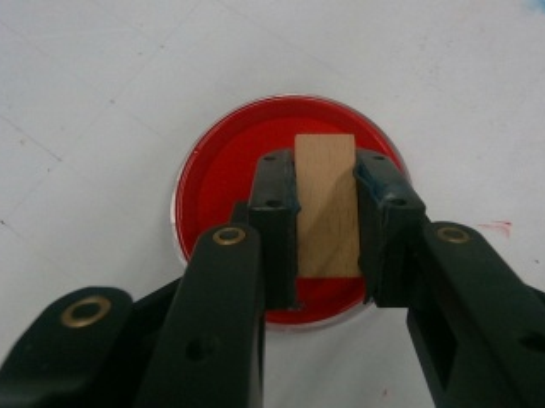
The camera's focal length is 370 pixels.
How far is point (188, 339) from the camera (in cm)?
5.2
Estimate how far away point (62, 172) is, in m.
0.14
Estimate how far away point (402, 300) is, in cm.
8.7
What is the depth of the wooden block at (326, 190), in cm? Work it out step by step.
Physical span ≈ 3.9 cm
Edge pixels: (325, 134), (329, 277)
Span in the image = sqrt((329 - 325)^2 + (277 - 134)^2) = 143 px
Distance from the camera = focal length * physical span / span in the image = 370 * 3.9 / 143 = 10.1 cm
